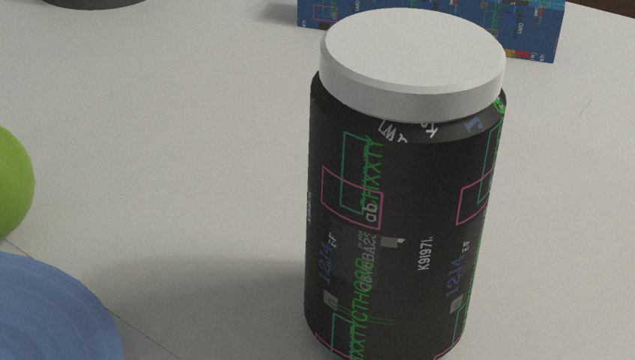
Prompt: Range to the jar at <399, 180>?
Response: 0.302m

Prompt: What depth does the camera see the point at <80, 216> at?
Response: 0.449m

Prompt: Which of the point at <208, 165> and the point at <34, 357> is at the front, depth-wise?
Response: The point at <34, 357>

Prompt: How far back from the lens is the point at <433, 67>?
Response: 0.296m

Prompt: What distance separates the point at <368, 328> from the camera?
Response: 0.347m

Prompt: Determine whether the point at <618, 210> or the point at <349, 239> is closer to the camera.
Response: The point at <349, 239>

